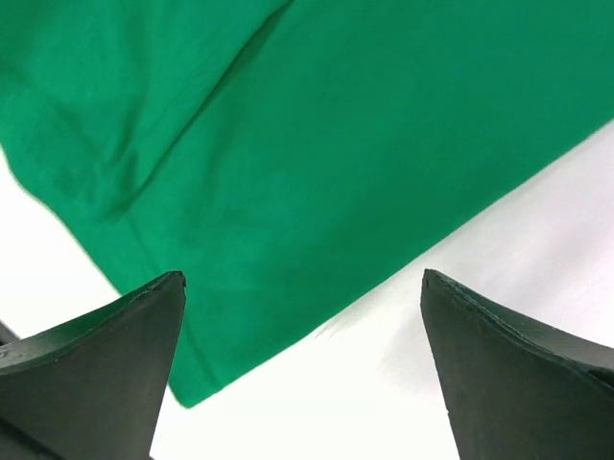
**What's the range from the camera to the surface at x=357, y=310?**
approximately 19.9 cm

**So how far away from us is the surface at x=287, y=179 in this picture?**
approximately 19.1 cm

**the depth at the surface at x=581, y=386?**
approximately 6.2 cm

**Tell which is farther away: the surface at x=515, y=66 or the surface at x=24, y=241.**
the surface at x=24, y=241

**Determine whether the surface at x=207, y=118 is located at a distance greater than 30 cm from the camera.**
no

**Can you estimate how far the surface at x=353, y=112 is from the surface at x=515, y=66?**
approximately 6.8 cm

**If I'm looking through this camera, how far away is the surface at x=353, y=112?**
approximately 18.2 cm

